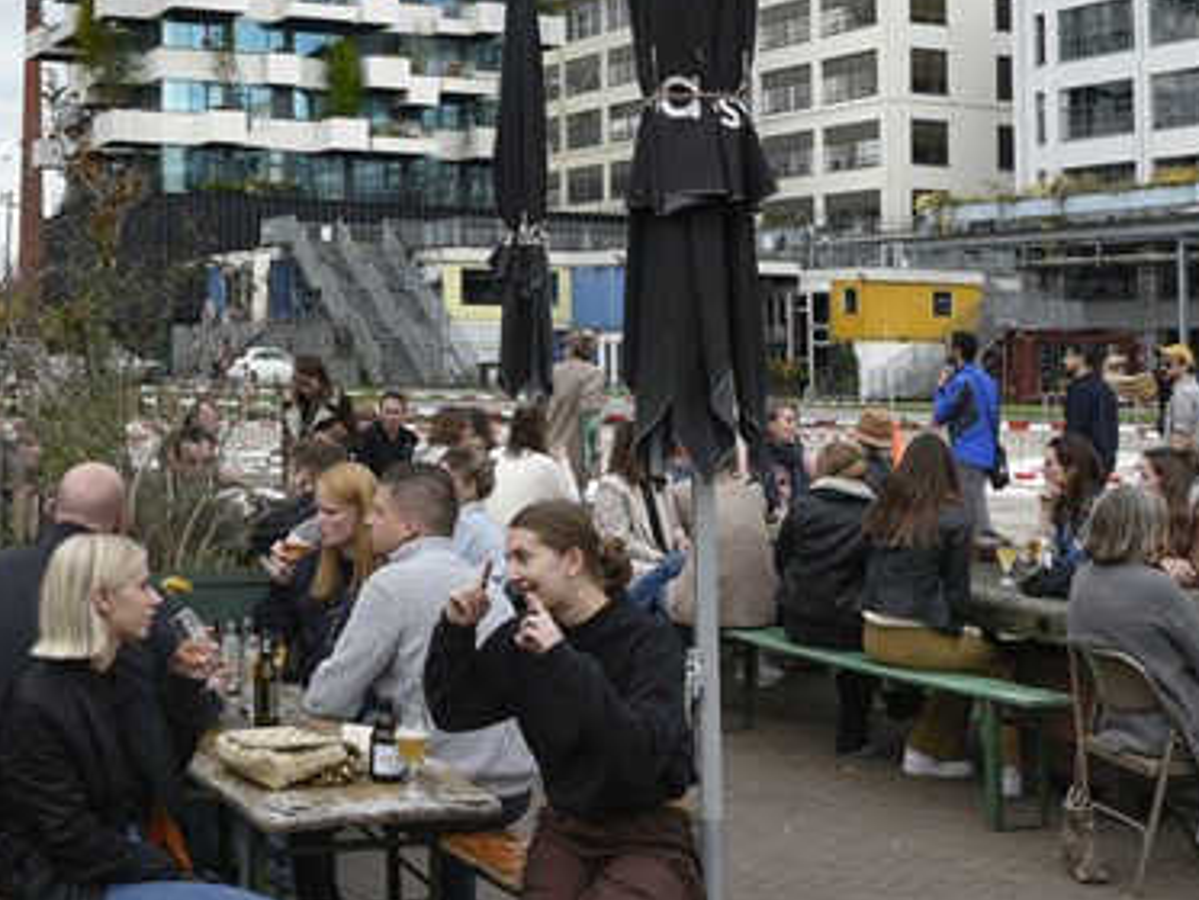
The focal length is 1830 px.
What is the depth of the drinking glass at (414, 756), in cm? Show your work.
Endpoints: (410, 714), (422, 788)
Physical size ~ 21.4 cm
Size in the image = sqrt((422 - 410)**2 + (788 - 714)**2) = 75 px
Depth = focal length * physical size / size in the image = 1830 * 21.4 / 75 = 522.2 cm
